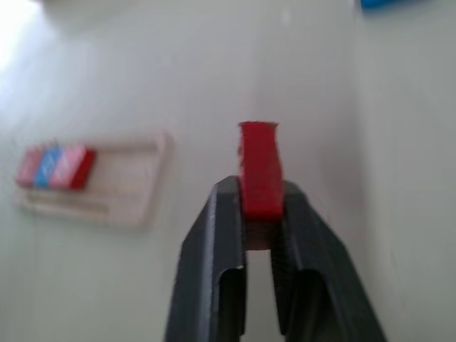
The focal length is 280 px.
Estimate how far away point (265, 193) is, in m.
0.075
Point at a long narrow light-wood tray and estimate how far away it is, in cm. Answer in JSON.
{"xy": [116, 196], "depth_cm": 16.4}
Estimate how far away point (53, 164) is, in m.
0.205
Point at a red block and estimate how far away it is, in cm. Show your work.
Location: (70, 174)
Edges: (64, 188), (81, 145)
Apparent size = √((81 − 64)² + (188 − 145)²) = 46 px
True size ≈ 3.1 cm
Distance = focal length × true size / apparent size = 280 × 3.1 / 46 = 18.9 cm
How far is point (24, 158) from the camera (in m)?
0.234
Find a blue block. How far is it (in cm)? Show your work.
Location: (51, 156)
Edges: (38, 187), (55, 147)
Apparent size = √((55 − 38)² + (187 − 147)²) = 43 px
True size ≈ 3.2 cm
Distance = focal length × true size / apparent size = 280 × 3.2 / 43 = 20.8 cm
